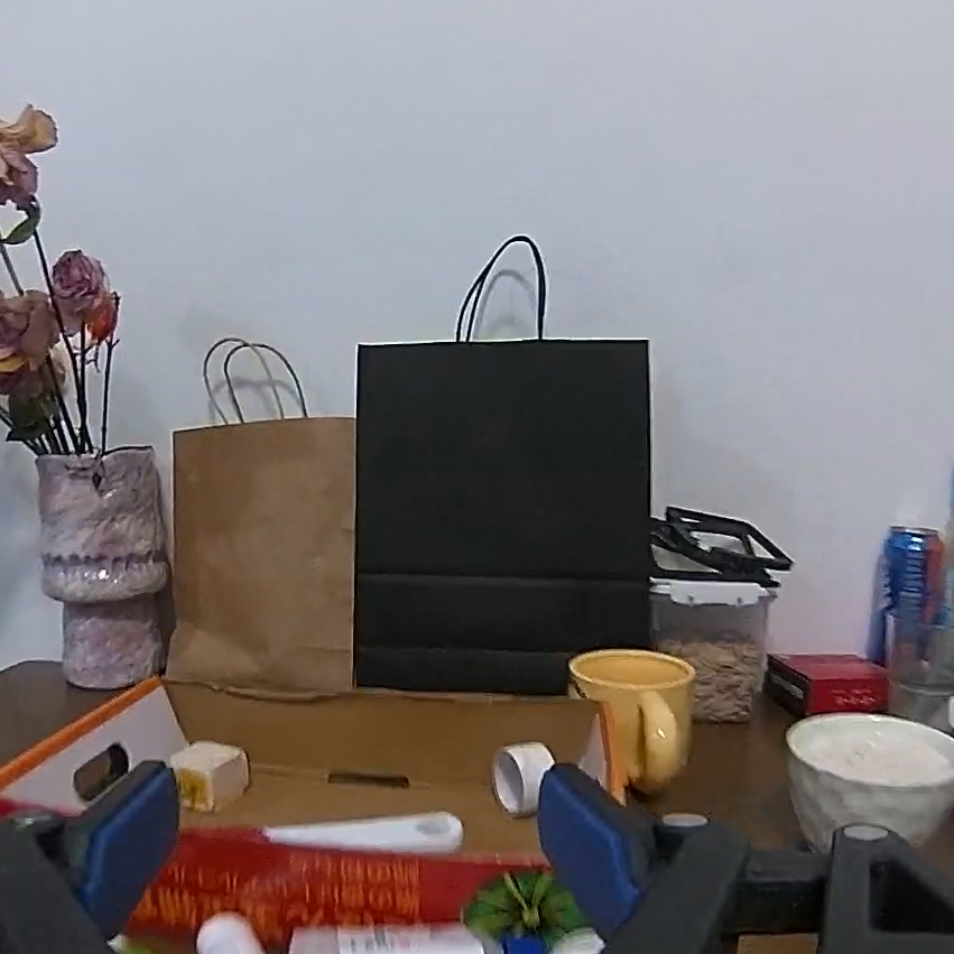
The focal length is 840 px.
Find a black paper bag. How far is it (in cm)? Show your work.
Pixel: (505, 463)
Opposite edges: (356, 514), (649, 517)
Apparent span = sqrt((649 - 356)^2 + (517 - 514)^2) = 293 px
Physical span ≈ 25.0 cm
Distance from the camera = focal length * physical span / apparent span = 840 * 25.0 / 293 = 71.7 cm
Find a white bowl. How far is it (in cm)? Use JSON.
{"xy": [835, 792], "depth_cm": 40.3}
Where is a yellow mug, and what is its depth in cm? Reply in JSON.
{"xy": [641, 685], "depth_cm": 55.6}
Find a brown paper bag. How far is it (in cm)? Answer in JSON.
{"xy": [261, 493], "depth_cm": 80.0}
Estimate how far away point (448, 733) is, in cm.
57.5
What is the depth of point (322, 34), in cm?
75.4
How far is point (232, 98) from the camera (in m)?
0.79
